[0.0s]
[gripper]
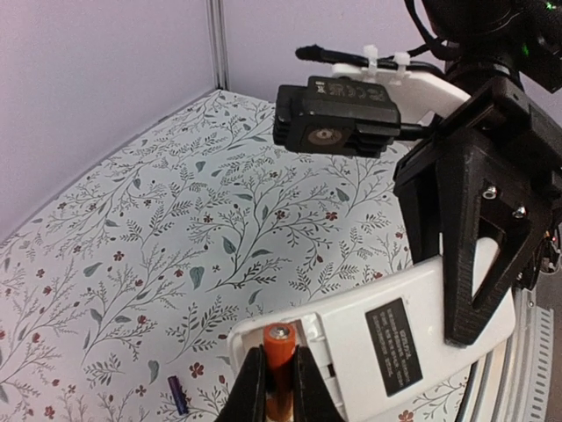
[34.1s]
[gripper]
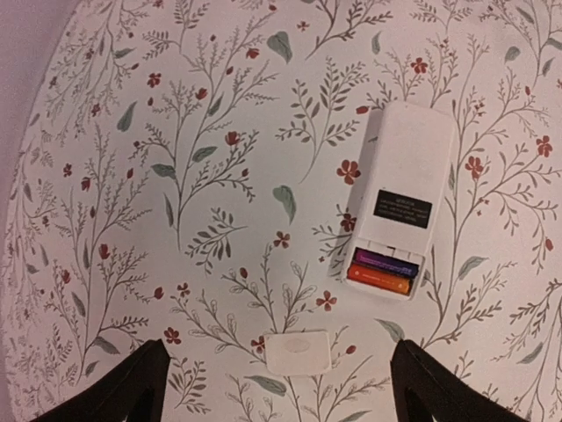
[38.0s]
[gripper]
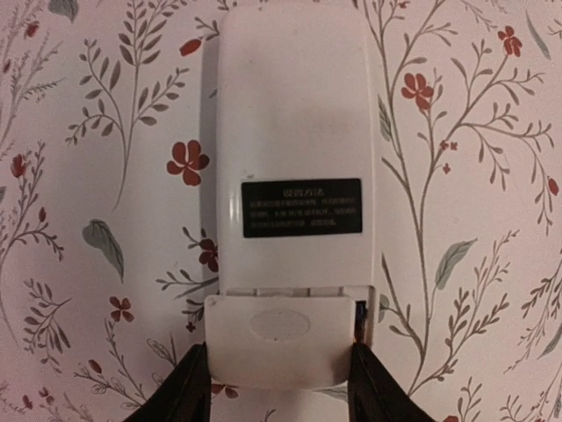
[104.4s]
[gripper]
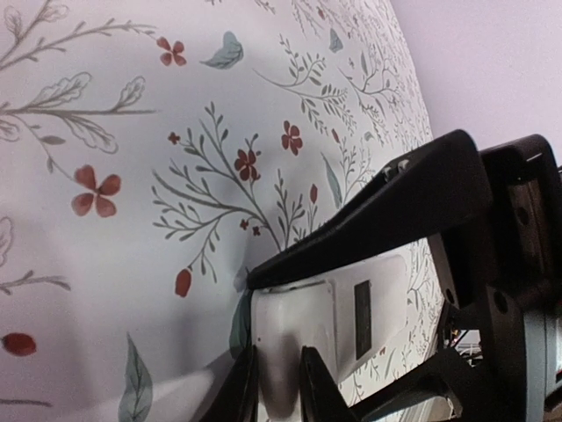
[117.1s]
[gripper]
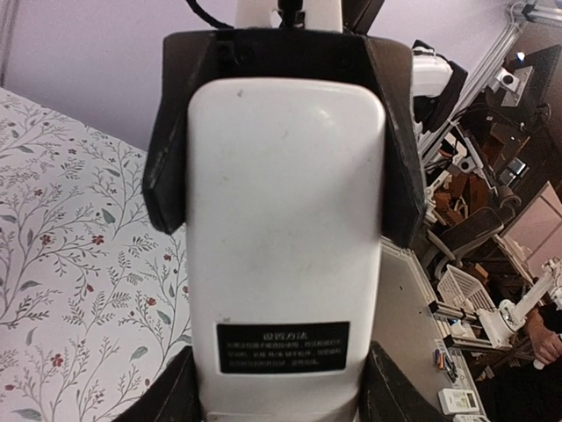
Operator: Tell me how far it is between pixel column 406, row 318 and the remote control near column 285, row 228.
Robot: 659 millimetres
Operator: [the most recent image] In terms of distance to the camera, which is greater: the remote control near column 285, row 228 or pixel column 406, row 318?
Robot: Pixel column 406, row 318
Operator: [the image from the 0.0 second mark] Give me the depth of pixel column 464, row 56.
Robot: 148 millimetres
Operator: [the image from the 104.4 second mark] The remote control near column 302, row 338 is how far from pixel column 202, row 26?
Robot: 122 millimetres
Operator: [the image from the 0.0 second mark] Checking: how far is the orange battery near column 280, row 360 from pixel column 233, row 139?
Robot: 532 millimetres
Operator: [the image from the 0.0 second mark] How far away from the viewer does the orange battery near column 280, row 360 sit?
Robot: 84 millimetres
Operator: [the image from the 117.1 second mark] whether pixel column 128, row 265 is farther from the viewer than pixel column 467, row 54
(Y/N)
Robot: N
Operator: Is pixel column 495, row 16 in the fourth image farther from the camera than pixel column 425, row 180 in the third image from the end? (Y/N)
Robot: Y
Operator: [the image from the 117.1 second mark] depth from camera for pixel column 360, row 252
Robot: 78 millimetres
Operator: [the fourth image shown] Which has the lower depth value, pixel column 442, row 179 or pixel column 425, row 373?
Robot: Pixel column 442, row 179
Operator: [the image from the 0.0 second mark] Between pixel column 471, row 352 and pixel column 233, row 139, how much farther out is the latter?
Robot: 476 millimetres
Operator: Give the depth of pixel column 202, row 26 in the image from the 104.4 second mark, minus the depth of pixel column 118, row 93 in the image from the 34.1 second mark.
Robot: -164 millimetres
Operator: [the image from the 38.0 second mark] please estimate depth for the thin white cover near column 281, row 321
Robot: 90 millimetres
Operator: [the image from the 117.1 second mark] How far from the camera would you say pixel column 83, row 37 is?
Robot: 469 millimetres
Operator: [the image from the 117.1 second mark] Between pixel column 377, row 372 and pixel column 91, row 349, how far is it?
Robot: 308 millimetres
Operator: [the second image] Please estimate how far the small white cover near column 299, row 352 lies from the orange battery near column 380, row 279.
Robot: 81 millimetres
